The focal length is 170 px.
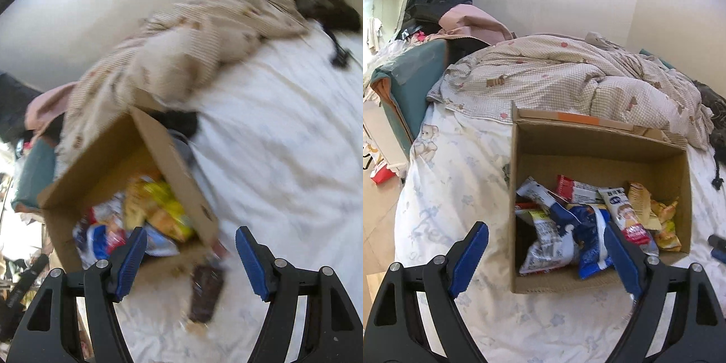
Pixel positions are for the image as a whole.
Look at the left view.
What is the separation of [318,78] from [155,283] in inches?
19.15

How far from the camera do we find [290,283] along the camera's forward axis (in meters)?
0.05

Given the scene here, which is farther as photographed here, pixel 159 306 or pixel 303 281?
pixel 159 306

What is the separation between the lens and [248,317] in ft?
0.52

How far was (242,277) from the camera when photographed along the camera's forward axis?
18.8 cm

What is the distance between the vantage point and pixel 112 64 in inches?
17.30

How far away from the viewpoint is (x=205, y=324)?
7.07 inches

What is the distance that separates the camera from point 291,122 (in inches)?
8.38

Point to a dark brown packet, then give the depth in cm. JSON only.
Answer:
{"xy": [206, 293], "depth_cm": 20.1}

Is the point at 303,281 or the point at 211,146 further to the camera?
the point at 211,146

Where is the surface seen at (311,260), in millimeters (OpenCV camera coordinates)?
(152, 92, 143)

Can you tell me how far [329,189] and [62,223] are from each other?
46.0cm

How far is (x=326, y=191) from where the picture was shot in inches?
6.13

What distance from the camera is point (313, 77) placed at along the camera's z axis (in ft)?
0.70

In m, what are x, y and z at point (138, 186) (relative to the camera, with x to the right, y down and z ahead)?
(-0.061, 0.007, 0.237)

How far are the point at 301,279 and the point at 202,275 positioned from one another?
7.24 inches

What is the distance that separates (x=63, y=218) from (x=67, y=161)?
0.47 m

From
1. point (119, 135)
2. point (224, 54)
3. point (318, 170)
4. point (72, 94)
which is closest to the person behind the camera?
point (318, 170)
